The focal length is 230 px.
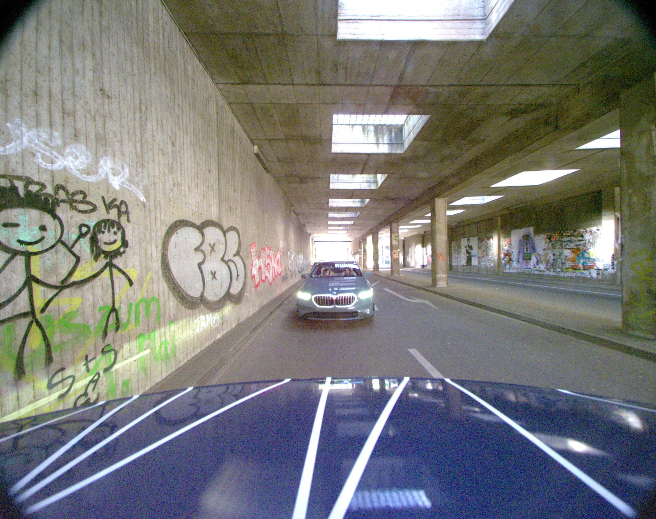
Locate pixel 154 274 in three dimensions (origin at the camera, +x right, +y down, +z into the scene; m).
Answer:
(-2.16, 0.16, 2.84)

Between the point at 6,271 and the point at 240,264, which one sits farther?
the point at 240,264

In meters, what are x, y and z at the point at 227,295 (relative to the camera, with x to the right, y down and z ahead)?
(-2.15, 0.70, 4.88)

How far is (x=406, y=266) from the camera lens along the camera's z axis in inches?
1546

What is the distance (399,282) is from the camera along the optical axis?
14.2m

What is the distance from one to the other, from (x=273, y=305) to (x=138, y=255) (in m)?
5.90

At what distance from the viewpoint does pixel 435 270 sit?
10608 millimetres

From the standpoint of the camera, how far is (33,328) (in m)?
1.67

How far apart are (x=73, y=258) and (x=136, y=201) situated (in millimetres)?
943

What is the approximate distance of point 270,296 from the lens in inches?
339

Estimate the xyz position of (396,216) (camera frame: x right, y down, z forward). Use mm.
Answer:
(4756, -3161, 16170)

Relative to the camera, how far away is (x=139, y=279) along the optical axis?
2.63 meters

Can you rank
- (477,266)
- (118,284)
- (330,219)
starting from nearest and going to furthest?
(118,284) < (330,219) < (477,266)

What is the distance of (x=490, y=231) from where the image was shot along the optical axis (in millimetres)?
18863

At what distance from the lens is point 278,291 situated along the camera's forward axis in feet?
32.7

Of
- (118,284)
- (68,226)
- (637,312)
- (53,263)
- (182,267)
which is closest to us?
(53,263)

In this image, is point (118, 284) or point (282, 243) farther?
point (282, 243)

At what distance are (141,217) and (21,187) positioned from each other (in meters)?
1.06

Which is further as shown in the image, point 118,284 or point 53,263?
point 118,284

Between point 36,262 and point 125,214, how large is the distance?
3.01ft

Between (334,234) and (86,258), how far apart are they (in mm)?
28979

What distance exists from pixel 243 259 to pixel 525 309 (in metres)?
7.79

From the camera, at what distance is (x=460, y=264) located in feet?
76.0
